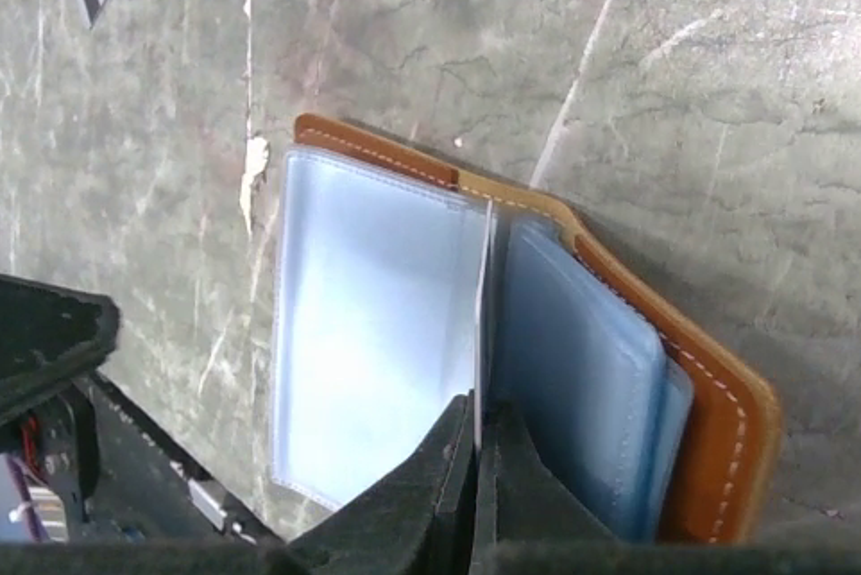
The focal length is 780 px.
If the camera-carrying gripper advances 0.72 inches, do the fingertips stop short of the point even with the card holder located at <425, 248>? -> yes
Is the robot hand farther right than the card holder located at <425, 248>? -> yes
